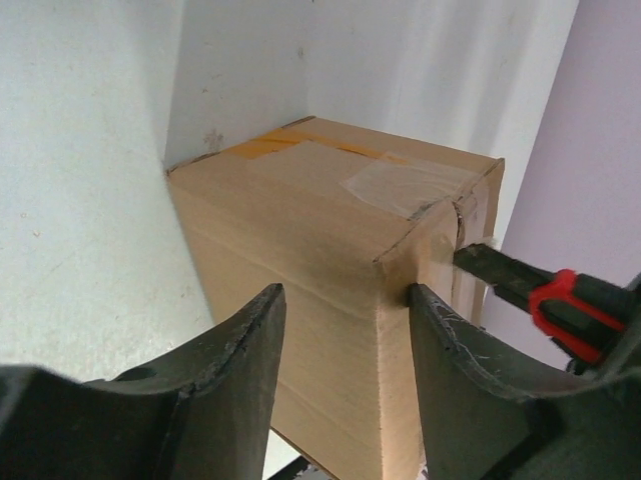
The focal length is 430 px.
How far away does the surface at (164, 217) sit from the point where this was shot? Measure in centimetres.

20.5 cm

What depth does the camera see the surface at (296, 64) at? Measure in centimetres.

23.6 cm

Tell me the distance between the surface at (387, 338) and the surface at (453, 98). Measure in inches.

12.2 in

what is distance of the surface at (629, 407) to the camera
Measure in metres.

0.034 m

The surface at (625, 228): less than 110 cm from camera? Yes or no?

Yes

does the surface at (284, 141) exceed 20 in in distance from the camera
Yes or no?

No

